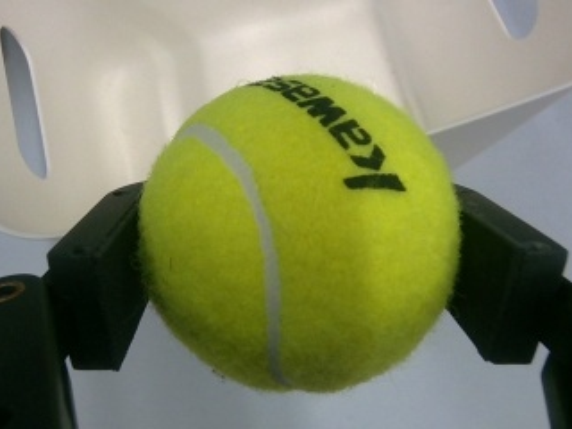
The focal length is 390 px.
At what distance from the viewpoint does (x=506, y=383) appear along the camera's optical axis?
0.259 metres

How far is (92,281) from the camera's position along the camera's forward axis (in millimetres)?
68

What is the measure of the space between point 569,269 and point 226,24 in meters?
0.301

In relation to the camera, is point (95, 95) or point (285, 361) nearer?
point (285, 361)

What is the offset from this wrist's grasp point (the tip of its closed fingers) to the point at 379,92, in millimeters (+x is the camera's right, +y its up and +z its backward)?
(69, 99, -185)

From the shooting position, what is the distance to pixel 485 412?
25.5 centimetres

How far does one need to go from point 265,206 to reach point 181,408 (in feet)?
0.769

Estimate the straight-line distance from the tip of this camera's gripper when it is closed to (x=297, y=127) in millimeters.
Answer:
46

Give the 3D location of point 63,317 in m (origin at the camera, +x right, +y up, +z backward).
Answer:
(-0.043, -0.020, -0.071)

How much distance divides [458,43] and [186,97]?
0.620ft

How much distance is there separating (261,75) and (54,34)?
0.466 ft

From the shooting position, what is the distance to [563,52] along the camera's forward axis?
0.595ft

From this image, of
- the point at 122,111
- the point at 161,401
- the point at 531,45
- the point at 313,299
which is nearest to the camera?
the point at 313,299

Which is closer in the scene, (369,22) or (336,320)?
(336,320)

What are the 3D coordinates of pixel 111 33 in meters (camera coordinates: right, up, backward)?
(-0.125, 0.130, -0.269)

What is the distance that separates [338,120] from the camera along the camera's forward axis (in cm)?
7.4

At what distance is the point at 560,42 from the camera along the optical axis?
18.3cm

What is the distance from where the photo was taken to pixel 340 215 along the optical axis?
6.6cm

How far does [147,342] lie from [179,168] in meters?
0.220

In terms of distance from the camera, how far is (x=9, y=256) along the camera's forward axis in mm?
270

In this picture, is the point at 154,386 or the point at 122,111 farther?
the point at 122,111

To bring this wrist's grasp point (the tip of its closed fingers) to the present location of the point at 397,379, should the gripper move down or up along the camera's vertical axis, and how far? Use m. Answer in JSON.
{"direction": "down", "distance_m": 0.102}

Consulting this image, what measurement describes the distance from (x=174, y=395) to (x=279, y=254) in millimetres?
231

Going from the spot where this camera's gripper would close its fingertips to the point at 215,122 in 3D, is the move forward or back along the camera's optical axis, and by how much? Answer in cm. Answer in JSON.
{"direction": "back", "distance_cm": 3.6}

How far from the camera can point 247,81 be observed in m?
0.297

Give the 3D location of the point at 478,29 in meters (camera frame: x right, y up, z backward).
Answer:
(0.110, 0.106, -0.230)

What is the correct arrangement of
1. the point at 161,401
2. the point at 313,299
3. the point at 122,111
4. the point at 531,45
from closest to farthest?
the point at 313,299 → the point at 531,45 → the point at 161,401 → the point at 122,111
